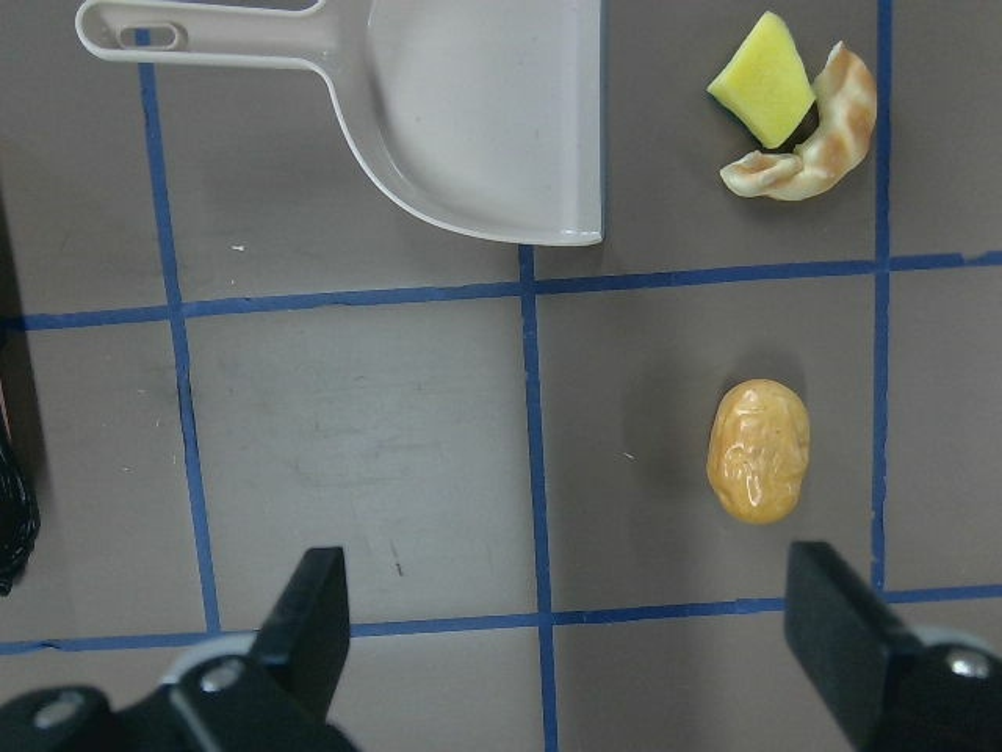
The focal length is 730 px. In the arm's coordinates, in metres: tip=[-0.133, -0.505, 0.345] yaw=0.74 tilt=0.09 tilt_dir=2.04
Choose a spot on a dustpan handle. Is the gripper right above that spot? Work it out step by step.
Dustpan handle: pixel (190, 32)
Spot straight below the gripper: (530, 368)
Gap right in the image ≈ -0.187 m
Gap up in the image ≈ 0.198 m
Image right, in the arm's axes = (cos(yaw), sin(yaw)) = (cos(0.74), sin(0.74)) = (0.738, 0.674)
Image up, in the arm's axes = (-sin(yaw), cos(yaw)) = (-0.674, 0.738)
Move = gap right × image right + gap up × image up = -0.187 × (0.738, 0.674) + 0.198 × (-0.674, 0.738) = (-0.271, 0.020) m
Goal = tip + move = (-0.133, -0.505) + (-0.271, 0.020) = (-0.404, -0.485) m
Distance to move = √((-0.271)² + 0.020²) = 0.272 m
Lined up (within 0.02 m)? 0.272 ≥ 0.02, so no
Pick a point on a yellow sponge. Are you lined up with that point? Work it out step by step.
Yellow sponge: pixel (763, 86)
Spot straight below the gripper: (530, 368)
Gap right in the image ≈ 0.144 m
Gap up in the image ≈ 0.176 m
Image right, in the arm's axes = (cos(yaw), sin(yaw)) = (cos(0.74), sin(0.74)) = (0.738, 0.674)
Image up, in the arm's axes = (-sin(yaw), cos(yaw)) = (-0.674, 0.738)
Move = gap right × image right + gap up × image up = 0.144 × (0.738, 0.674) + 0.176 × (-0.674, 0.738) = (-0.012, 0.227) m
Goal = tip + move = (-0.133, -0.505) + (-0.012, 0.227) = (-0.145, -0.278) m
Distance to move = √((-0.012)² + 0.227²) = 0.227 m
Lined up (within 0.02 m)? 0.227 ≥ 0.02, so no
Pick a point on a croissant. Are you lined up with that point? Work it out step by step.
Croissant: pixel (836, 148)
Spot straight below the gripper: (530, 368)
Gap right in the image ≈ 0.193 m
Gap up in the image ≈ 0.139 m
Image right, in the arm's axes = (cos(yaw), sin(yaw)) = (cos(0.74), sin(0.74)) = (0.738, 0.674)
Image up, in the arm's axes = (-sin(yaw), cos(yaw)) = (-0.674, 0.738)
Move = gap right × image right + gap up × image up = 0.193 × (0.738, 0.674) + 0.139 × (-0.674, 0.738) = (0.049, 0.233) m
Goal = tip + move = (-0.133, -0.505) + (0.049, 0.233) = (-0.084, -0.272) m
Distance to move = √(0.049² + 0.233²) = 0.238 m
Lined up (within 0.02 m)? 0.238 ≥ 0.02, so no
